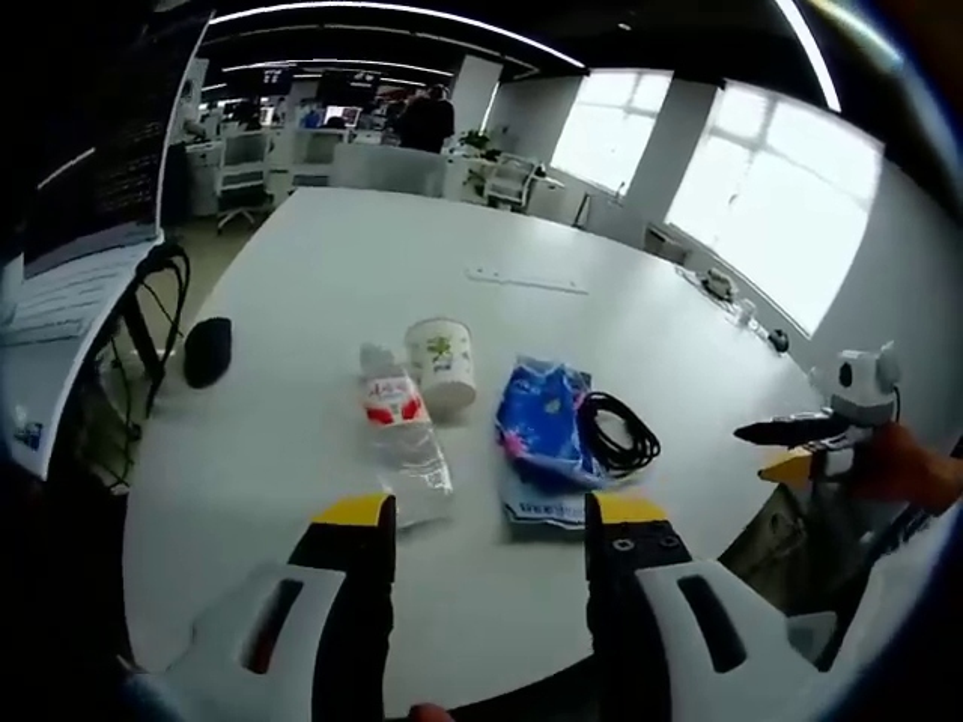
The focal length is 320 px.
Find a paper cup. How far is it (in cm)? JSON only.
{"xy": [440, 342], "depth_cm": 30.3}
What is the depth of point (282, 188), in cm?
219.3
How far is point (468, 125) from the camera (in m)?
4.57
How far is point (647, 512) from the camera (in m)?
0.08
